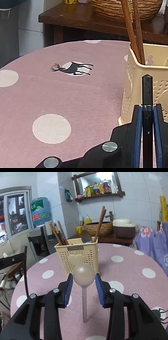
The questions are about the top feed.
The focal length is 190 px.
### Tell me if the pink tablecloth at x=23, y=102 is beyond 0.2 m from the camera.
yes

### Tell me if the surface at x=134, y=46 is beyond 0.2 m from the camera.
yes

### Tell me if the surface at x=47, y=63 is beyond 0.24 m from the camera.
yes

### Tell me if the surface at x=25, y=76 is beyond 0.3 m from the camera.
yes

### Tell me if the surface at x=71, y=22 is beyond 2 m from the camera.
no

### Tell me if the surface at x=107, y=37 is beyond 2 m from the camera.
no

